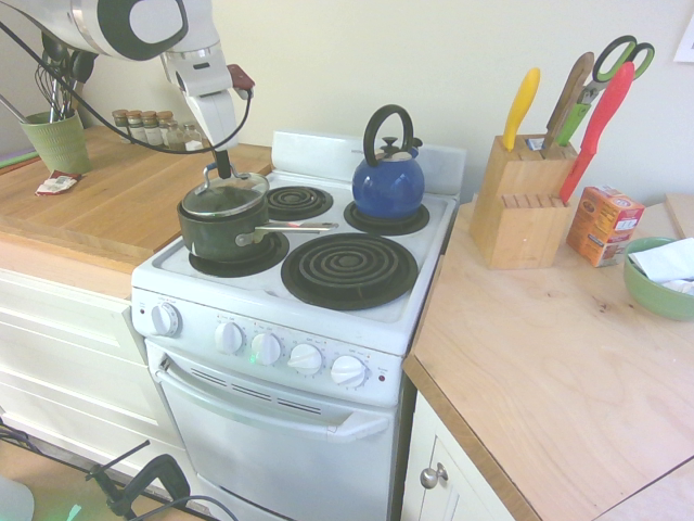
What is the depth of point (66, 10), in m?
0.479
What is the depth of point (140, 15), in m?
0.472
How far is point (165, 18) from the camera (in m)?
0.495
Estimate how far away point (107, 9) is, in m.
0.453
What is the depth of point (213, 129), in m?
0.582
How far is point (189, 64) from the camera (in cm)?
56.5
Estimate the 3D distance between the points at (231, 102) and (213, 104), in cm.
2.5
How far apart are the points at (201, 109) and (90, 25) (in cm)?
14.4
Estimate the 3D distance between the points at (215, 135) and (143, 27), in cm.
14.8
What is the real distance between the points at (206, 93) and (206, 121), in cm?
3.4
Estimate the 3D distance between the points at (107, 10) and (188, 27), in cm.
9.8
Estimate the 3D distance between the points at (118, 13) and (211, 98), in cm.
13.8
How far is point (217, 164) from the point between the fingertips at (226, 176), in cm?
3.7
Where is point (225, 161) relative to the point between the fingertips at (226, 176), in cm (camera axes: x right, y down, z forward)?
0.7, -1.9, -3.2
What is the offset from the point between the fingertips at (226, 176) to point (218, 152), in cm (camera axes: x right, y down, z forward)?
0.2, -2.9, -5.0
